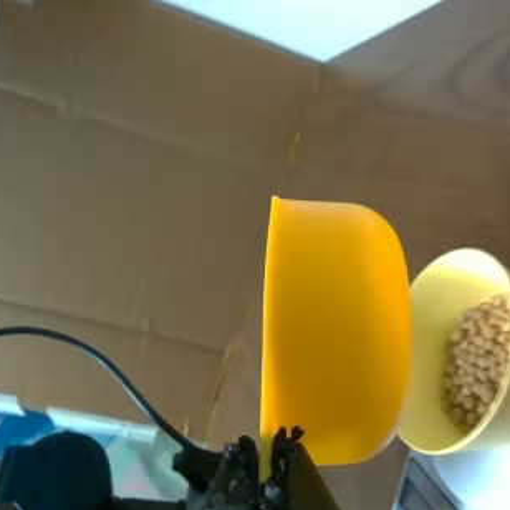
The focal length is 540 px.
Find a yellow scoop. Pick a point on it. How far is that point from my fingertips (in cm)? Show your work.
Where the fingertips would meet: at (248, 492), depth ≈ 9.5 cm
Yellow scoop: at (338, 280), depth ≈ 11.9 cm
Ahead = object depth − fingertip depth = 11.9 − 9.5 = 2.4 cm
Right of the fingertips ≈ 2.0 cm
Down from the fingertips ≈ -3.8 cm
Straight-line distance = √(ahead² + right² + down²) = √(2.4² + 2.0² + (-3.8)²) = 4.9 cm
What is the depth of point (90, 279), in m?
1.051
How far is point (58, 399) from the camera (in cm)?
110.8
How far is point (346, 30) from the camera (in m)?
0.817
